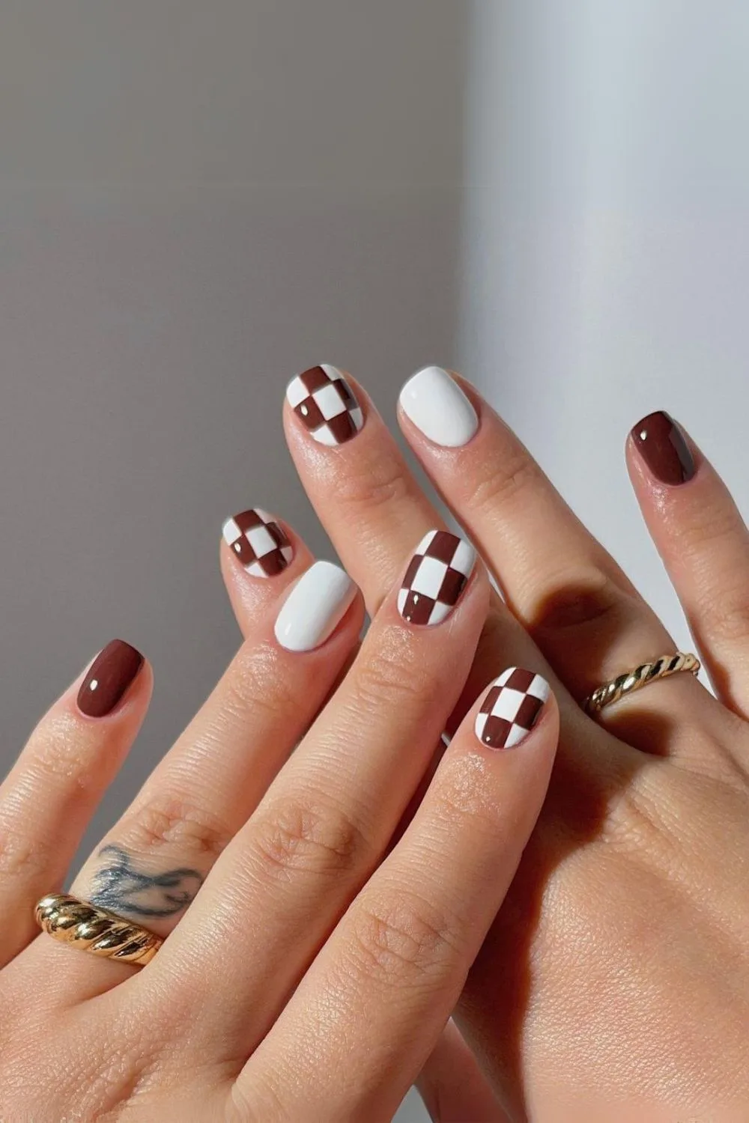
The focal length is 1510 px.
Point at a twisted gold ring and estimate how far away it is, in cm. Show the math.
Position in the image: (94, 929)
Endpoints: (36, 907), (155, 952)
Size in the image = √((155 - 36)² + (952 - 907)²) = 127 px
Real size ≈ 2.0 cm
Depth = focal length · real size / size in the image = 1510 · 2.0 / 127 = 23.8 cm
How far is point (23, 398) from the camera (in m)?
0.340
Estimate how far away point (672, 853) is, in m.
0.239
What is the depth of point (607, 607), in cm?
27.0
